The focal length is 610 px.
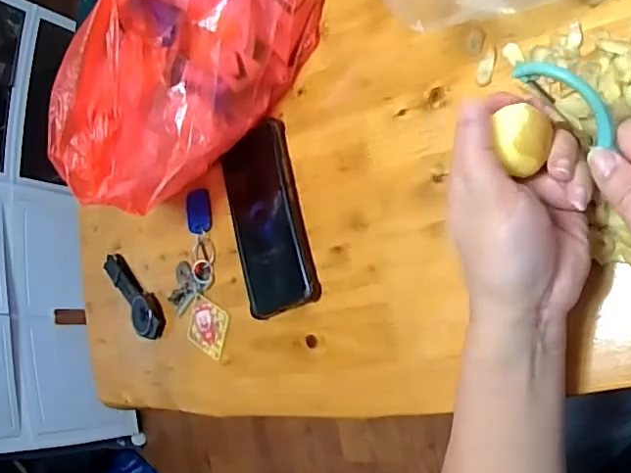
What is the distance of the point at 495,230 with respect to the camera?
31.0cm

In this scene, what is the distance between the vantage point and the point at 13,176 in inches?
71.79

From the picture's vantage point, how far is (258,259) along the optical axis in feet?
1.81

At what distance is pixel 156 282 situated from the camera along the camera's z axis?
66.8 centimetres

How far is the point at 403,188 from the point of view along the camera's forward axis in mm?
476

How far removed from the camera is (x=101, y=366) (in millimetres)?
745

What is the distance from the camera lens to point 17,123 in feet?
6.27

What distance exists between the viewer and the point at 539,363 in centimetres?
33.4

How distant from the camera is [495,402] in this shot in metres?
0.34
